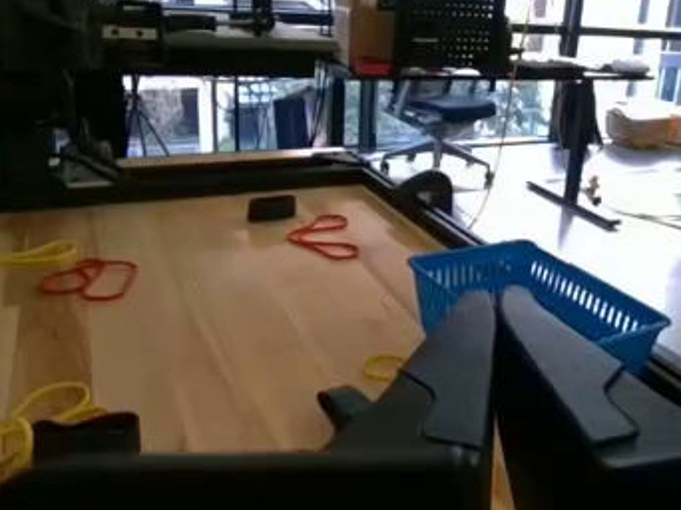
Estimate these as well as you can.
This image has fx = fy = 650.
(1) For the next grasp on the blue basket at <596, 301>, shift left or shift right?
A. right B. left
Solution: A. right
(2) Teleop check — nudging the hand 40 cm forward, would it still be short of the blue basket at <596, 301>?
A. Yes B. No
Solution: B. No
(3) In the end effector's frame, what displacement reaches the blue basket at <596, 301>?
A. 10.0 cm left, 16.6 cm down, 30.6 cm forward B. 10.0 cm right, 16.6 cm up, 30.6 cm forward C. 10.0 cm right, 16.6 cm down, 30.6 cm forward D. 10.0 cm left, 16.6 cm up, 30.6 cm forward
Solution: C. 10.0 cm right, 16.6 cm down, 30.6 cm forward
